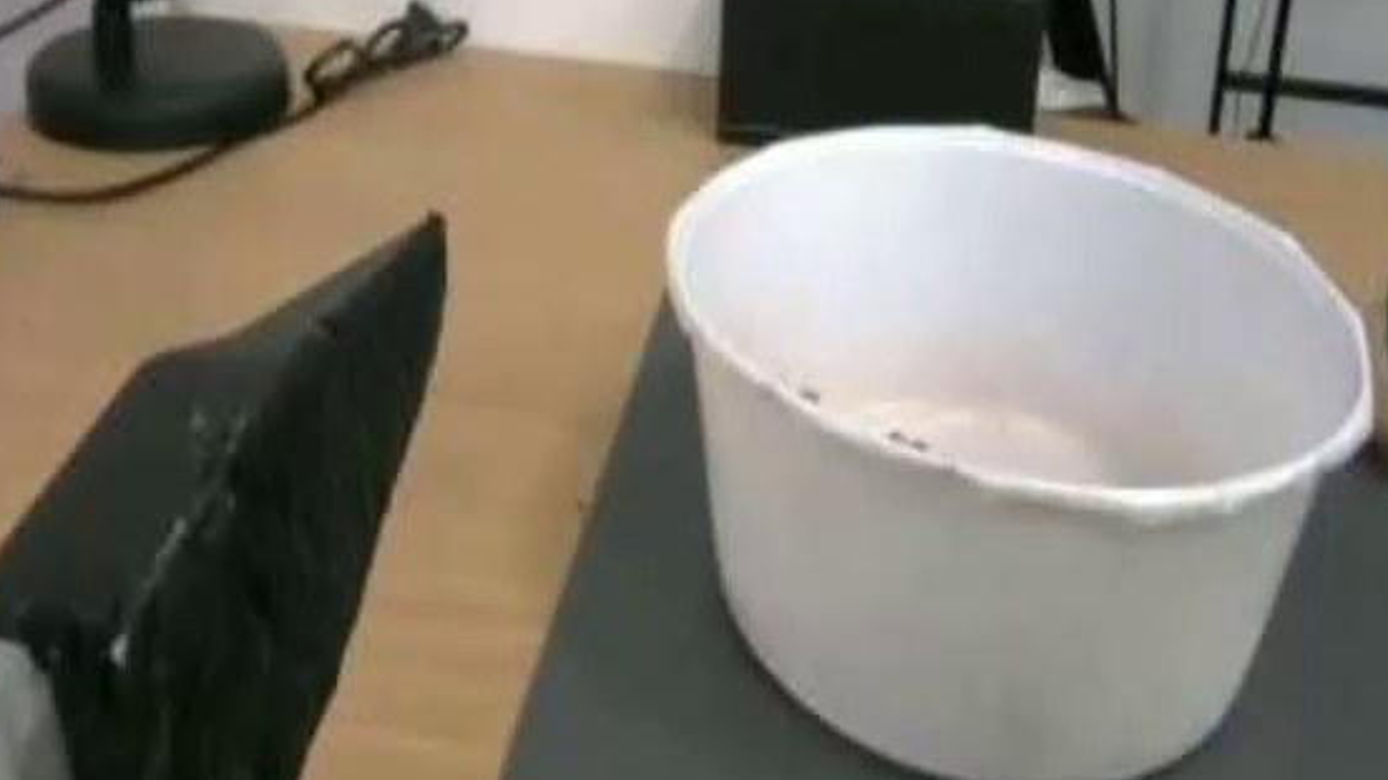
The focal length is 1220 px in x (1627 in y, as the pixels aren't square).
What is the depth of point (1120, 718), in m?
0.339
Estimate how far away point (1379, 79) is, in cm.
288.5
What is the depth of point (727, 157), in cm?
73.3
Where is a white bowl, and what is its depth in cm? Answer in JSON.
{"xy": [1034, 396], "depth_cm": 50.0}
